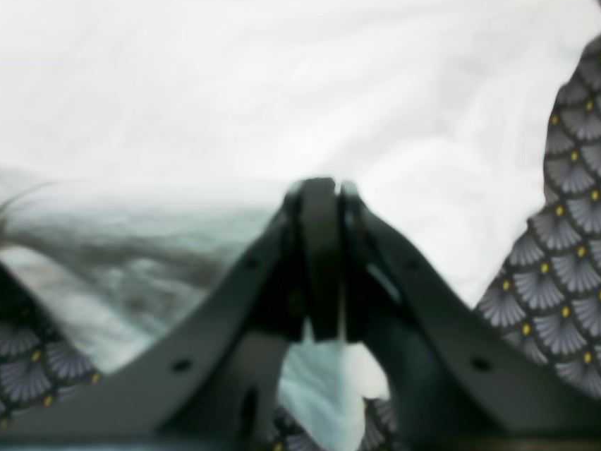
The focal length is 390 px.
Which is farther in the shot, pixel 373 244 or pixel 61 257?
pixel 61 257

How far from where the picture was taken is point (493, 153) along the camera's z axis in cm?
24.5

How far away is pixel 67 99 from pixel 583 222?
346 millimetres

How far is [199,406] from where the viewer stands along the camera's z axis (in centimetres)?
5.4

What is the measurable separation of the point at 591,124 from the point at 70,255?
0.334m

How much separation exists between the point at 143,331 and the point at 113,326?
0.057ft

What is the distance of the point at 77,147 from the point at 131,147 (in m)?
0.034

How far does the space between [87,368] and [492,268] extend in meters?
0.244

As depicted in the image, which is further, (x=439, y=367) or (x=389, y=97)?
(x=389, y=97)

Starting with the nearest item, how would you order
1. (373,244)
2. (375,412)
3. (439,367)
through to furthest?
(439,367), (373,244), (375,412)

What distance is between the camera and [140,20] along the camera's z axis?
279 millimetres

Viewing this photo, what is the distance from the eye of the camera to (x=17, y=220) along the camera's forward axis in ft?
0.746

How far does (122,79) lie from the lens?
0.271 metres

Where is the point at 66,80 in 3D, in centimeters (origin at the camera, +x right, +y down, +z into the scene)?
(-15.4, -9.6, 27.3)

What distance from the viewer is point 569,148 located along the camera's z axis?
0.243 meters

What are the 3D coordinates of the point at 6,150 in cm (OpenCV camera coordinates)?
(-18.6, -4.7, 26.4)

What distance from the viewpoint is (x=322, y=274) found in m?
0.094

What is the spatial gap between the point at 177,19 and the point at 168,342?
0.274 meters

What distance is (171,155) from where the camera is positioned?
10.13 inches

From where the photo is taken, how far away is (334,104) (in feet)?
0.851

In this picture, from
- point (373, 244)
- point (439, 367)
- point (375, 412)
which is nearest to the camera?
point (439, 367)

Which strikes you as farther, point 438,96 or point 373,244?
point 438,96

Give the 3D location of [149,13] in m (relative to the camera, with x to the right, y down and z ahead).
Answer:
(-0.104, -0.147, 0.280)
